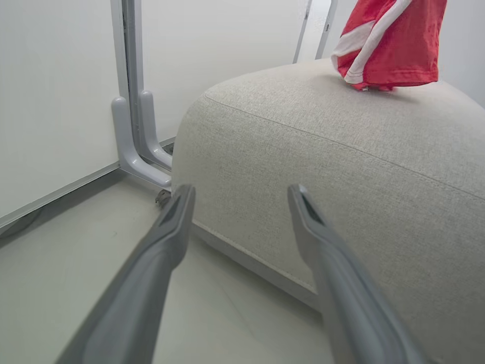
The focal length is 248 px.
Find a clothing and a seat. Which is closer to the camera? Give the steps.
Clothing: pixel (387, 45), depth ≈ 36.0 cm
Seat: pixel (380, 167), depth ≈ 27.3 cm
Comparison: 27.3 < 36.0
Closer to the camera: seat
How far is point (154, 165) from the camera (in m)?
0.69
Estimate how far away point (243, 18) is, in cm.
86.5
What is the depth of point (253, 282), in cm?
49.8
